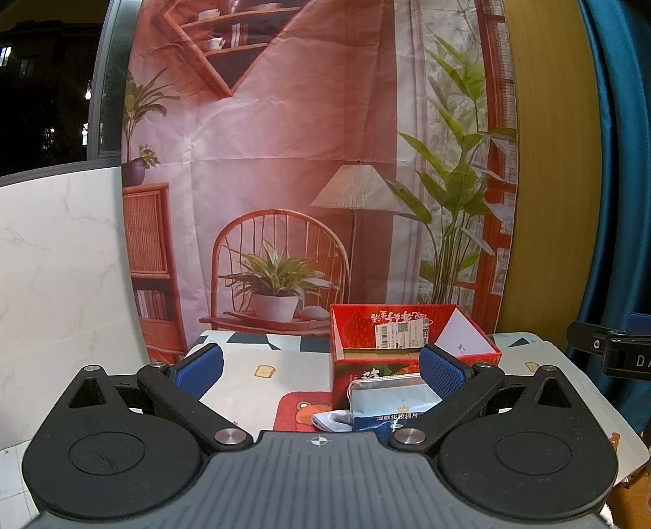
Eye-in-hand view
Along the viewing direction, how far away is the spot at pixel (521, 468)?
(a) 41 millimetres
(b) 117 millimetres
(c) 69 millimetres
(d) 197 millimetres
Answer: a
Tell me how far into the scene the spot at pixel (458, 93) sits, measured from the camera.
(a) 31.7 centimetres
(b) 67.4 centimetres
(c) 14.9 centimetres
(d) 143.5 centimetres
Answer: b
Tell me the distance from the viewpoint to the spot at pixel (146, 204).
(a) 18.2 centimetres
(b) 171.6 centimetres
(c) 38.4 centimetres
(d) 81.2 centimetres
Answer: d
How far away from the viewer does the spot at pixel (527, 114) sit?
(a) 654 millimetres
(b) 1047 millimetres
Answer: a
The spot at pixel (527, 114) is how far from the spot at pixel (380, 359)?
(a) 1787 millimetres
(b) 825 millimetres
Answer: b
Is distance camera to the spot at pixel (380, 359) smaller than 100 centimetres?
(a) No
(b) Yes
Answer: b
